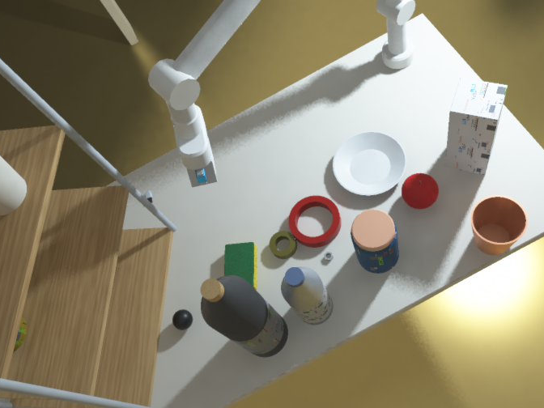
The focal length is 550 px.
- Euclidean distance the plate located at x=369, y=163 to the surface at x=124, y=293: 57.6 centimetres
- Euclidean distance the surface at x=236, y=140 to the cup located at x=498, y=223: 57.9 centimetres
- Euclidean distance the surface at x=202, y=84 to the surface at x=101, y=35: 63.2 centimetres
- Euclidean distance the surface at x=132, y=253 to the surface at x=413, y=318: 91.2 centimetres
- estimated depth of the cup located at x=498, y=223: 101.3 centimetres
